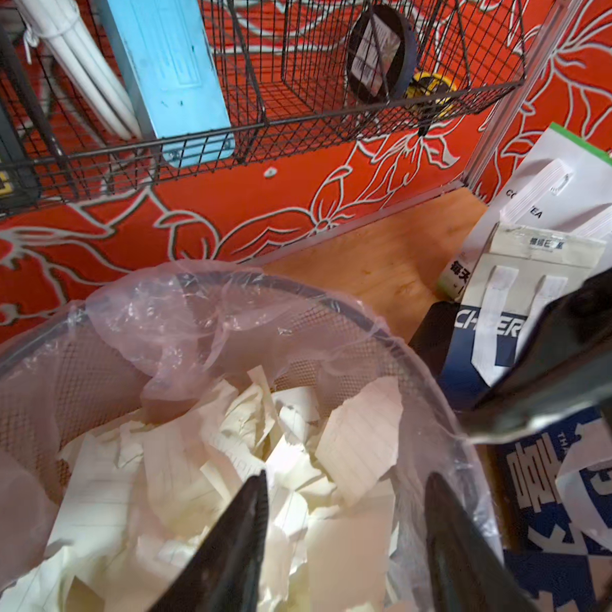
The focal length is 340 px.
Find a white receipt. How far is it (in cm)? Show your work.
Position in the image: (358, 442)
Endpoints: (339, 406), (393, 464)
Apparent span = sqrt((393 - 339)^2 + (464 - 406)^2) = 79 px
Real span ≈ 4.5 cm
Distance = focal length * real span / apparent span = 340 * 4.5 / 79 = 19.4 cm
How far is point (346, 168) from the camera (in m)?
0.581
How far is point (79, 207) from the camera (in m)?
0.357
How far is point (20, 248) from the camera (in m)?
0.348
